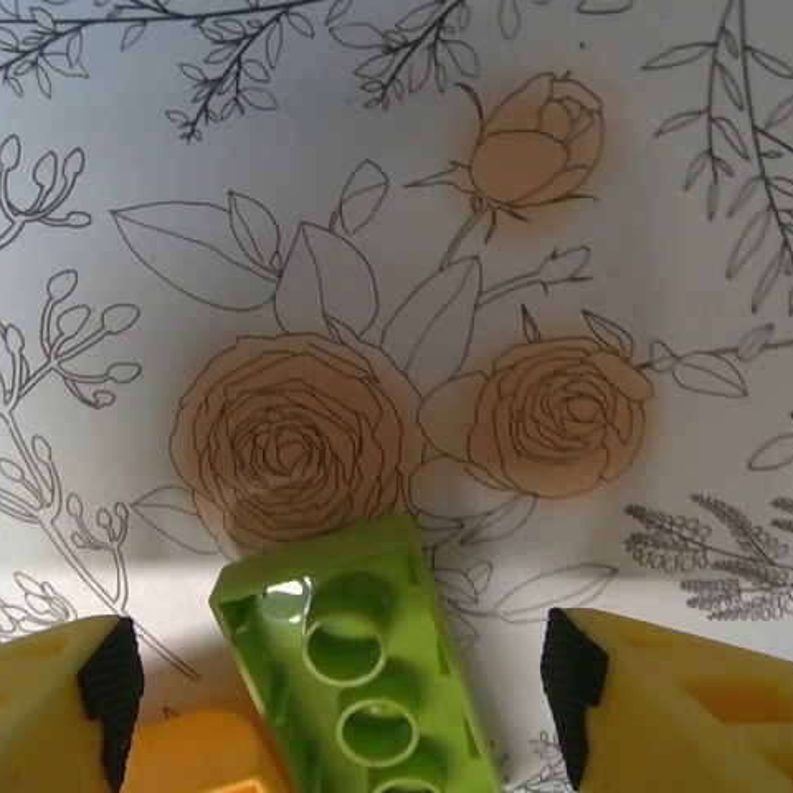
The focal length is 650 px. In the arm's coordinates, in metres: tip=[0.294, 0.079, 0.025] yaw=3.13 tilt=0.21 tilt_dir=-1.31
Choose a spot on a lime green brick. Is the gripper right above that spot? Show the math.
Lime green brick: pixel (334, 623)
Spot straight below the gripper: (342, 625)
Offset right in the image ≈ -0.002 m
Offset up in the image ≈ -0.001 m
Image right, in the arm's axes = (cos(yaw), sin(yaw)) = (cos(3.13), sin(3.13)) = (-1.000, 0.012)
Image up, in the arm's axes = (-sin(yaw), cos(yaw)) = (-0.012, -1.000)
Move = offset right × image right + offset up × image up = -0.002 × (-1.000, 0.012) + (-0.001) × (-0.012, -1.000) = (0.002, 0.001) m
Goal = tip + move = (0.294, 0.079) + (0.002, 0.001) = (0.296, 0.080) m
Length of the move = √(0.002² + 0.001²) = 0.002 m
Lined up (within 0.02 m)? 0.002 < 0.02, so yes
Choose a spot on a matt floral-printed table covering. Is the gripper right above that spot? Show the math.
Matt floral-printed table covering: pixel (187, 288)
Spot straight below the gripper: (342, 625)
Offset right in the image ≈ -0.023 m
Offset up in the image ≈ 0.051 m
Image right, in the arm's axes = (cos(yaw), sin(yaw)) = (cos(3.13), sin(3.13)) = (-1.000, 0.012)
Image up, in the arm's axes = (-sin(yaw), cos(yaw)) = (-0.012, -1.000)
Move = offset right × image right + offset up × image up = -0.023 × (-1.000, 0.012) + 0.051 × (-0.012, -1.000) = (0.022, -0.051) m
Goal = tip + move = (0.294, 0.079) + (0.022, -0.051) = (0.316, 0.028) m
Length of the move = √(0.022² + (-0.051)²) = 0.056 m
Lined up (within 0.02 m)? 0.056 ≥ 0.02, so no
